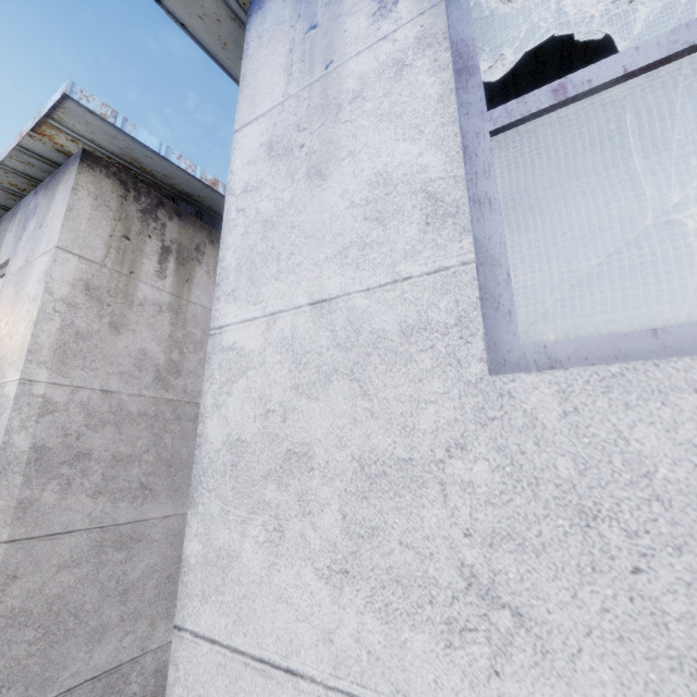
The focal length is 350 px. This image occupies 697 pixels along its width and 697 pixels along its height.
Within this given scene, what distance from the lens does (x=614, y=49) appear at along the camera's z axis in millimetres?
3182

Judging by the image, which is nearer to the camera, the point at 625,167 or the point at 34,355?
the point at 34,355

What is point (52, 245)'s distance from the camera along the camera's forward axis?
362 cm

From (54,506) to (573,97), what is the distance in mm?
4737

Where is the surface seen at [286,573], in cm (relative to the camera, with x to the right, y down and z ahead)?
(-23, 84, 130)

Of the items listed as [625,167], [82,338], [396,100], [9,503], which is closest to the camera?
[396,100]

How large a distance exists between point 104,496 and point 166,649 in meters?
1.94

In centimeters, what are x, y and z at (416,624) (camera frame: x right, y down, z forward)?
(20, 82, 104)

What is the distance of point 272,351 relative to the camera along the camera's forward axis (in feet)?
5.33

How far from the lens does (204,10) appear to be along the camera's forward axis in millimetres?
2713

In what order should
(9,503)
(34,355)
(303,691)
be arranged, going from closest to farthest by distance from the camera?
1. (303,691)
2. (9,503)
3. (34,355)

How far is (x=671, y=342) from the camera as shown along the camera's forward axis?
3.11 ft

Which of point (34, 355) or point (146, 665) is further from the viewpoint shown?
point (146, 665)

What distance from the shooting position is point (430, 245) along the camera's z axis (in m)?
1.33

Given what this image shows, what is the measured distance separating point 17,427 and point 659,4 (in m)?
6.53

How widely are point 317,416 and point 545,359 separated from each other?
84cm

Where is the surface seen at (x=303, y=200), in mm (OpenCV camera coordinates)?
(-231, -753, 1778)

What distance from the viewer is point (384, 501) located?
118 centimetres

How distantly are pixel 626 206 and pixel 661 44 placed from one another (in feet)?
19.4

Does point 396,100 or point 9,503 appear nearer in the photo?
point 396,100

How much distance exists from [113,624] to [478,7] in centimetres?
654

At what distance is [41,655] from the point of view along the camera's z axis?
9.97ft

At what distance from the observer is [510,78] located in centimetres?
341
